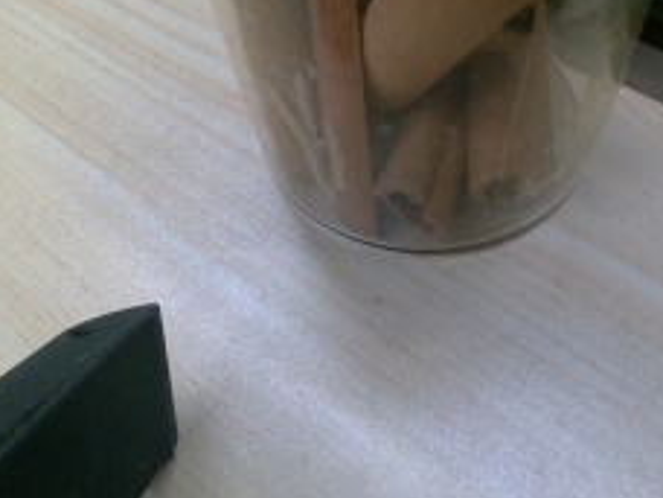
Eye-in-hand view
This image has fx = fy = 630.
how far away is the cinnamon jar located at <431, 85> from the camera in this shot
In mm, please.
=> 81
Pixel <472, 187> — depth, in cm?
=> 9.6
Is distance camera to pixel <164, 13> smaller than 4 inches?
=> Nope.
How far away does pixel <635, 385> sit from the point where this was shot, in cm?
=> 9.3
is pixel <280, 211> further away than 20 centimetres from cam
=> Nope.
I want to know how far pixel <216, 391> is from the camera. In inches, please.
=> 4.0
